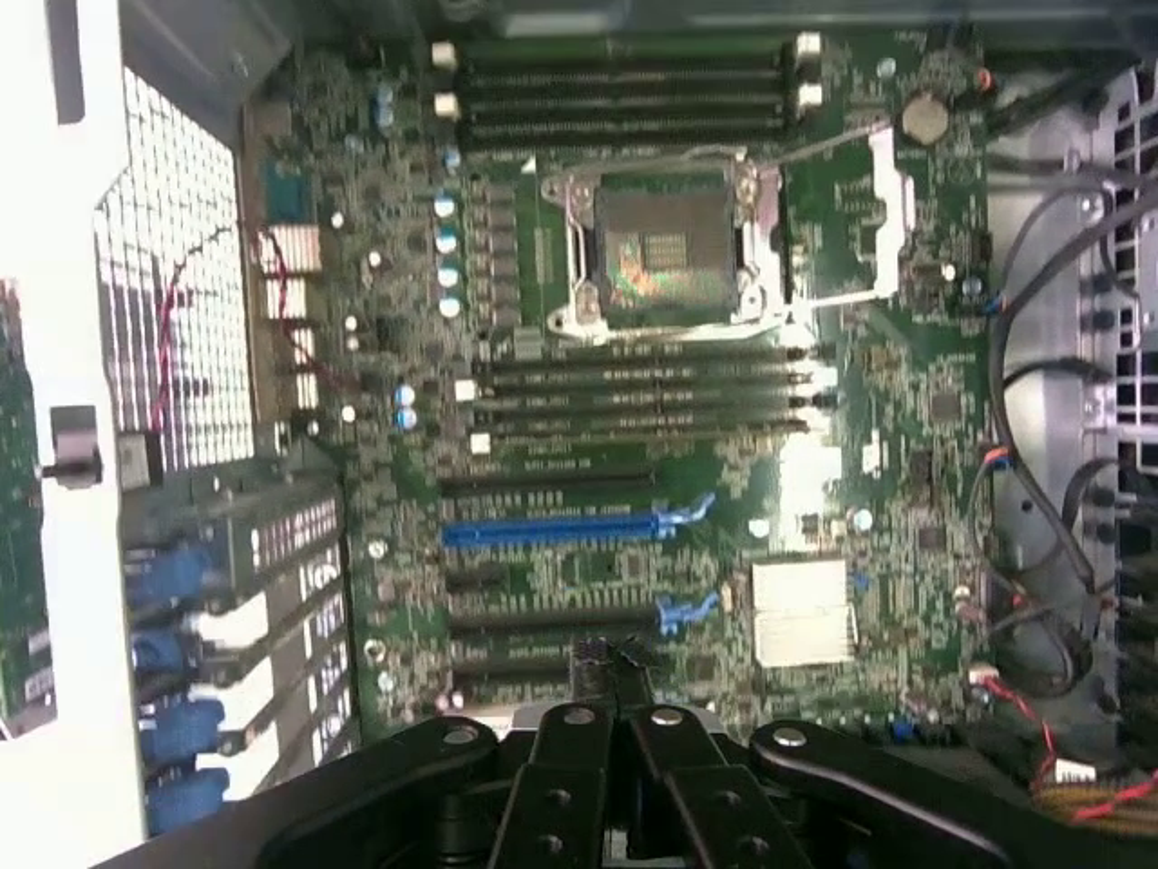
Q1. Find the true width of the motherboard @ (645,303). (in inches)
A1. Maybe 11.3 in.

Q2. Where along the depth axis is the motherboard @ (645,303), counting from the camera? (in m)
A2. Around 0.302 m.

